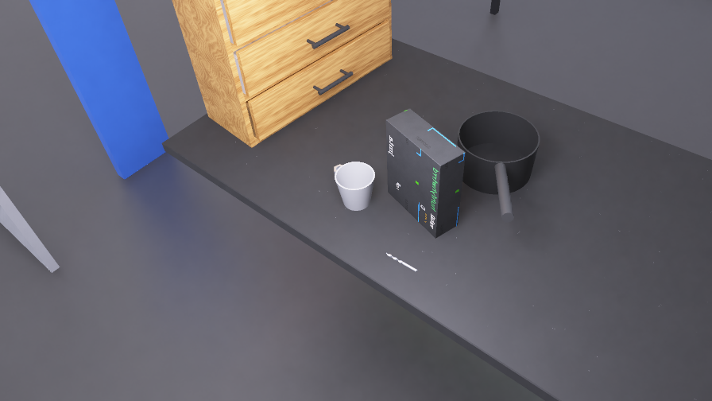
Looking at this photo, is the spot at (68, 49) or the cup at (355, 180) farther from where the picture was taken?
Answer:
The spot at (68, 49).
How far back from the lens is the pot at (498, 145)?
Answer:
About 1.31 meters.
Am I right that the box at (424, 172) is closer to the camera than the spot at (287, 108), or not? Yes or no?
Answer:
Yes.
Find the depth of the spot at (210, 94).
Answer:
About 1.36 meters.
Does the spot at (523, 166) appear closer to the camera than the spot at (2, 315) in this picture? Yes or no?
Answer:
Yes.
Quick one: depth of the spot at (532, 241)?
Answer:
About 1.12 meters.
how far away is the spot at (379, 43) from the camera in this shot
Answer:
About 1.50 meters.
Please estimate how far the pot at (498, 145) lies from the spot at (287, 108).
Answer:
About 0.51 meters.
